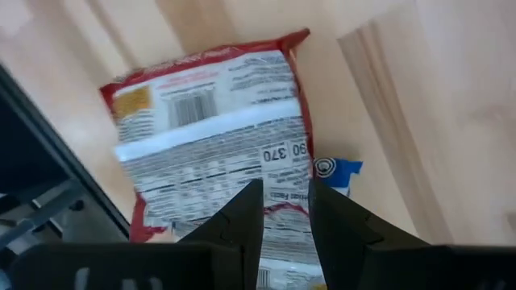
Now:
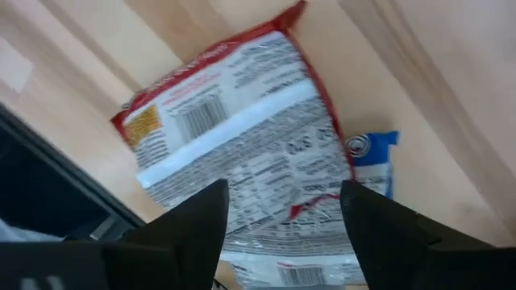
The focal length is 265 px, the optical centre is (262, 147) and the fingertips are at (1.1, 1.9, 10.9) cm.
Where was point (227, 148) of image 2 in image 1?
[209, 142]
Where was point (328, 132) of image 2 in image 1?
[302, 149]
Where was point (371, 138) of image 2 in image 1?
[337, 163]
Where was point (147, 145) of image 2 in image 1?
[132, 121]
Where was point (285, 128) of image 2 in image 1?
[266, 137]
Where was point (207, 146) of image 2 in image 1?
[191, 136]
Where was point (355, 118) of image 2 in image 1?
[327, 142]
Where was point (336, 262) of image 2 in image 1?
[282, 267]
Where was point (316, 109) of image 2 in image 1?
[296, 127]
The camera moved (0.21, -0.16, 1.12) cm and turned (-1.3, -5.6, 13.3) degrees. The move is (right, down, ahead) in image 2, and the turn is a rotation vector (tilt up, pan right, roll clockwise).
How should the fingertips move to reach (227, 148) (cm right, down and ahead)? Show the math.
Same point in image 1: (209, 142)
Lens distortion: small
With the camera's turn undone = (209, 142) rotated by (1.3, 5.6, -13.3) degrees = (235, 145)
Shift in x = 235 - 227 = 8 px, too small to triangulate
Estimated depth ≈ 10.6 cm
Right of the camera = (x - centre x) * depth / focal length = (227 - 262) * 10.6 / 265 = -1.4 cm
Down from the camera = (y - centre y) * depth / focal length = (148 - 147) * 10.6 / 265 = 0.0 cm
Offset = (right, down, depth) - fingertips = (-1.4, 0.0, 10.6) - (1.1, 1.9, 10.9) = (-2.5, -1.9, -0.3) cm
If I closed now, would that point be between the fingertips? no
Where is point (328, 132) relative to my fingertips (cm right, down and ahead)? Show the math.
Same point in image 1: (302, 149)
Lens distortion: small
With the camera's turn undone = (302, 149) rotated by (1.3, 5.6, -13.3) degrees = (327, 131)
Shift in x = 327 - 328 = -1 px, too small to triangulate
Estimated depth ≈ 10.3 cm
Right of the camera = (x - centre x) * depth / focal length = (328 - 262) * 10.3 / 265 = 2.6 cm
Down from the camera = (y - centre y) * depth / focal length = (132 - 147) * 10.3 / 265 = -0.6 cm
Offset = (right, down, depth) - fingertips = (2.6, -0.6, 10.3) - (1.1, 1.9, 10.9) = (1.5, -2.5, -0.6) cm
If I closed now, would that point be between the fingertips? no
